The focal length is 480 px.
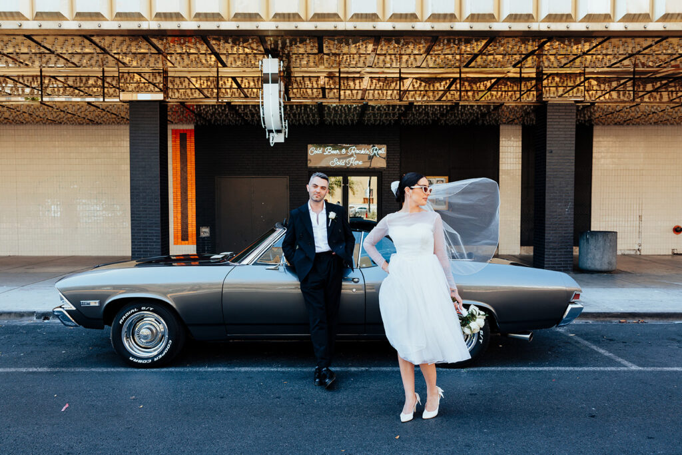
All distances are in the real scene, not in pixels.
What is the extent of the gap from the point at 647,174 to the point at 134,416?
49.7ft

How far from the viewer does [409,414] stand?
11.6ft

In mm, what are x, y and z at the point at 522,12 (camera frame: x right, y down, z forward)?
(2756, -3267, 7344)

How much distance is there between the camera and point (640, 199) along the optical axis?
14164 millimetres

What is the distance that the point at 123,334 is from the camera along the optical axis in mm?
4680

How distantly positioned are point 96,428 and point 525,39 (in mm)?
8115

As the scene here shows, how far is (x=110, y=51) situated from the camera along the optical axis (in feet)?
28.5

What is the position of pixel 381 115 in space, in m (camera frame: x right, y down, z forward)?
(1.02, -2.79, 12.05)

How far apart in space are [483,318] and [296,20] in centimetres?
557

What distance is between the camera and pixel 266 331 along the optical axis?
469 centimetres

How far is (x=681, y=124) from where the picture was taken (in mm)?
14055

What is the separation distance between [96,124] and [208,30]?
7.91 meters

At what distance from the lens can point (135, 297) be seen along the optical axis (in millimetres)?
4633

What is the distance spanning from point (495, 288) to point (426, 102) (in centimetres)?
680

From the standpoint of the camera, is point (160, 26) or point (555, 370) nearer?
point (555, 370)

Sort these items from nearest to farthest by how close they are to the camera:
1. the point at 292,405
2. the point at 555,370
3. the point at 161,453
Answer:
the point at 161,453
the point at 292,405
the point at 555,370

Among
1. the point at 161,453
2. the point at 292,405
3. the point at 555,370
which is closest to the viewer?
the point at 161,453

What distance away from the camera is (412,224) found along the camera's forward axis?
3451mm

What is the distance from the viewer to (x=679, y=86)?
1088 centimetres

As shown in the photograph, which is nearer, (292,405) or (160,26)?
(292,405)

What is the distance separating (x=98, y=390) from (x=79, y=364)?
34.4 inches

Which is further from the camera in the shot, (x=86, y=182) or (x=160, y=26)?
(x=86, y=182)

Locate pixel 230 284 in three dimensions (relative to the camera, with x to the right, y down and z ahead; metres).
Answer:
(-1.07, 0.54, 4.65)
